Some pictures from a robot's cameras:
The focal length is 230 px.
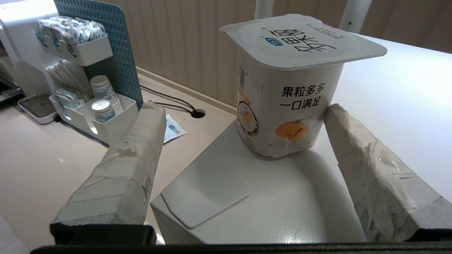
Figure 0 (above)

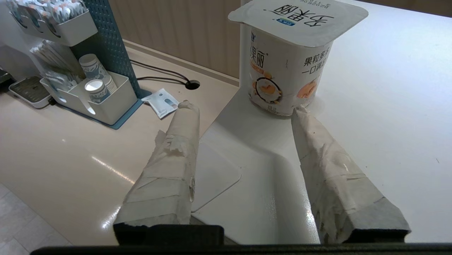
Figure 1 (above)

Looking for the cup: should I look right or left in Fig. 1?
Left
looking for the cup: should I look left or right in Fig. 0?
Left
